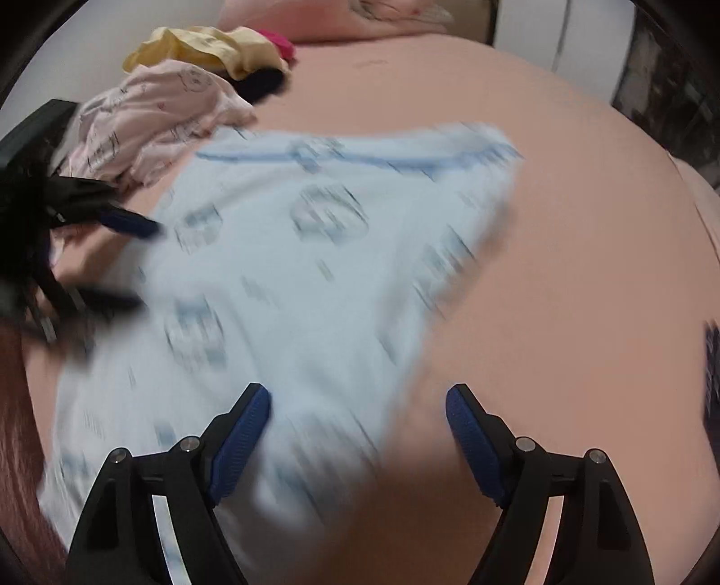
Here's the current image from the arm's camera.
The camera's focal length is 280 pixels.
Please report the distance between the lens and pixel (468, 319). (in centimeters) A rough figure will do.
Approx. 11 centimeters.
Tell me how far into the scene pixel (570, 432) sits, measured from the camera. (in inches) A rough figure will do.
Approx. 3 inches.
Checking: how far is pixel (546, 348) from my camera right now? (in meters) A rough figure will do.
Approx. 0.10 meters.
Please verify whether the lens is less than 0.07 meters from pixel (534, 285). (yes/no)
No.
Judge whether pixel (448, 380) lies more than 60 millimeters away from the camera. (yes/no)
Yes.
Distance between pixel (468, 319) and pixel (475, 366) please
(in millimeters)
Approx. 20 millimeters.
